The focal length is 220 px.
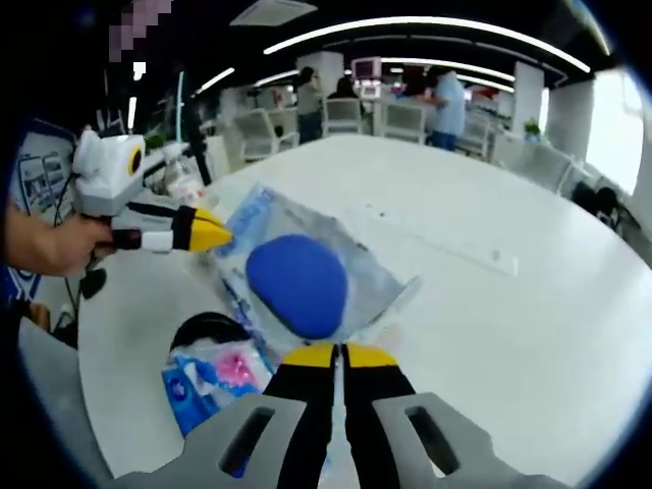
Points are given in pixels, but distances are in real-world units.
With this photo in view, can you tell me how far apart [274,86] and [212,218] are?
18.408ft

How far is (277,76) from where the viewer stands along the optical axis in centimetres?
388.0

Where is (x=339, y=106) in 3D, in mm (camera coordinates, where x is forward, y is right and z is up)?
(2237, 52, 1735)

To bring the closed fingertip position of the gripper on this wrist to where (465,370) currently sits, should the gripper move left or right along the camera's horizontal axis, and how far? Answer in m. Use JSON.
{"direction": "right", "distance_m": 0.110}

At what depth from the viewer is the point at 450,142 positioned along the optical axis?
1875 mm

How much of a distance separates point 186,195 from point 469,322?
1.371 ft

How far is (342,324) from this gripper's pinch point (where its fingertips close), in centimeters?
2.9

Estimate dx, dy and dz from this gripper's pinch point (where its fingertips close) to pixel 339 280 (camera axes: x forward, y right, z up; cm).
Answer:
(4.9, -0.8, 2.9)

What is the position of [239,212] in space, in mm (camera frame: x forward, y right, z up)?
(211, -101, 38)

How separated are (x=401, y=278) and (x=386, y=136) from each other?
2.349 meters

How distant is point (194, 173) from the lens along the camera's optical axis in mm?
278

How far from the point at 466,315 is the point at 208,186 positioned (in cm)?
67.5

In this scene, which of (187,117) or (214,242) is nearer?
(214,242)

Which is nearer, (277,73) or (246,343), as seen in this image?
(246,343)

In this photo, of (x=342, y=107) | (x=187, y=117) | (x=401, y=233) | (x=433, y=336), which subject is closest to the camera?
(x=433, y=336)

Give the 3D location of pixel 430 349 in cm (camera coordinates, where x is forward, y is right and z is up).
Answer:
(17.6, 9.1, -9.7)

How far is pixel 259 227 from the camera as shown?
21.9 cm

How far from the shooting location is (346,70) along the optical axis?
3790mm

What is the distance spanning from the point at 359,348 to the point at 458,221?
323 mm

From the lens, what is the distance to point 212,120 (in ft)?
12.963

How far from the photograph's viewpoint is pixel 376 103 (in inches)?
111.21

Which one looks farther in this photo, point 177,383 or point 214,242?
point 214,242

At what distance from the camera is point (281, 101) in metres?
4.167

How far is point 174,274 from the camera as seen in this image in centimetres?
27.1

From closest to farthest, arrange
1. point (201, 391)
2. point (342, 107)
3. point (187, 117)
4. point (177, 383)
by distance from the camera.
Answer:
point (201, 391) < point (177, 383) < point (187, 117) < point (342, 107)

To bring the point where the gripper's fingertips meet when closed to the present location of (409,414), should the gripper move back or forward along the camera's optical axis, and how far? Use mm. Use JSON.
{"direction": "back", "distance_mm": 78}

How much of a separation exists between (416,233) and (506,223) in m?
0.213
